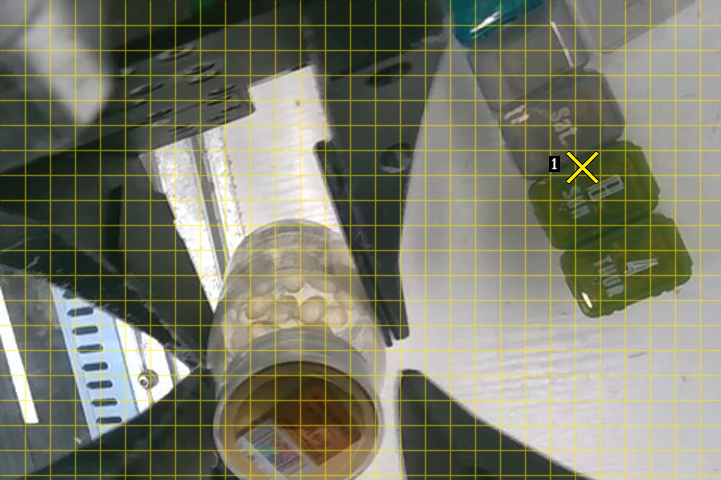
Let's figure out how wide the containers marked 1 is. 2.8cm
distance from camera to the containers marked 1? 21.9cm
